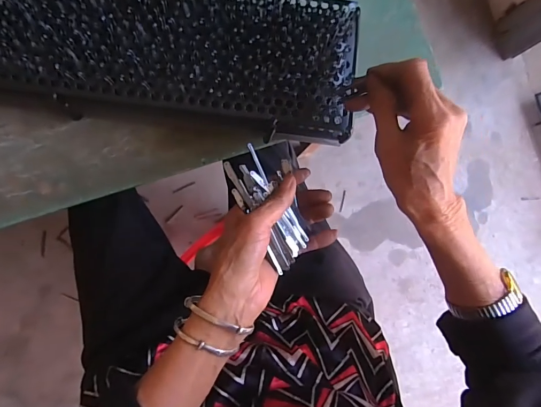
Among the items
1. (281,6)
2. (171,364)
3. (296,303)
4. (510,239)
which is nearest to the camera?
(171,364)

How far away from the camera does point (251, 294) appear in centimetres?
29.6

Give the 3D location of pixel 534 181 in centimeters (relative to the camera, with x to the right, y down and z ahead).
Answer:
(88.5, -7.4, 117.9)

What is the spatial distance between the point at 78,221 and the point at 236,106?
0.973ft

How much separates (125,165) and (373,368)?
364mm

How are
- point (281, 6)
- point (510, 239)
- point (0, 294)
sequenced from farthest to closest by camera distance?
point (510, 239), point (0, 294), point (281, 6)

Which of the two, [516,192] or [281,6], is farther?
[516,192]

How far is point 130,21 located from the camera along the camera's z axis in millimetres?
341

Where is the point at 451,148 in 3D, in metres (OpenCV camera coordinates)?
(0.143, -0.043, 0.278)

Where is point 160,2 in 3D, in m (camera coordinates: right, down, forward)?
(-0.108, -0.198, 0.347)

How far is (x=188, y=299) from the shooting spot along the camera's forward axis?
30.1 centimetres

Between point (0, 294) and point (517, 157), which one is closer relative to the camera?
point (0, 294)

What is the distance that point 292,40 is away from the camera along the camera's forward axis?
360 millimetres

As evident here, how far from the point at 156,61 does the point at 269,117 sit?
123mm

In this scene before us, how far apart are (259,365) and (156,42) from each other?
330 millimetres

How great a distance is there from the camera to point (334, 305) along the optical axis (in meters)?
0.413

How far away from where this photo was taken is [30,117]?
1.354ft

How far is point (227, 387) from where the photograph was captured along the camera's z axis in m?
0.335

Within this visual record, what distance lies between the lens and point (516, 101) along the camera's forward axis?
120.6 cm

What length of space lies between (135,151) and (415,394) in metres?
1.107

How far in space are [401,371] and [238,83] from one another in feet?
3.523

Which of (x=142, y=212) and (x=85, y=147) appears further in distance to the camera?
(x=142, y=212)

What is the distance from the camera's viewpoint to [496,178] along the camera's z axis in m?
1.174
